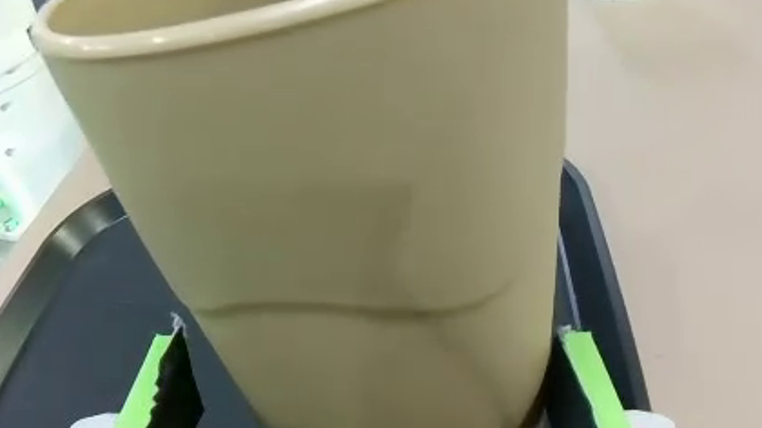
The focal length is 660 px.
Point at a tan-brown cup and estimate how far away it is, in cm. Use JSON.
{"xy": [312, 84], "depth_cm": 6.8}
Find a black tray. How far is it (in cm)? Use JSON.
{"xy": [55, 361], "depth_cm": 24.9}
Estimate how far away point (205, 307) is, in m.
0.097
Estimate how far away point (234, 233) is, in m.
0.081
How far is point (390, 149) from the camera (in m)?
0.074
